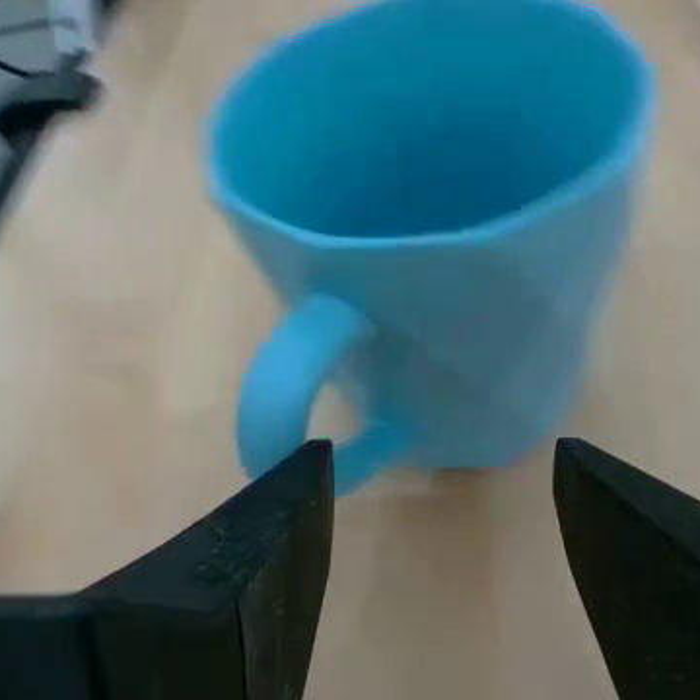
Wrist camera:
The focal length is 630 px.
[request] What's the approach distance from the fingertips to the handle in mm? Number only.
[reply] 9
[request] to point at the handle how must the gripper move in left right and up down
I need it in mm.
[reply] left 22 and up 21
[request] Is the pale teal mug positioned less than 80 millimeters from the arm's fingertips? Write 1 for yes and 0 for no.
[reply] 0
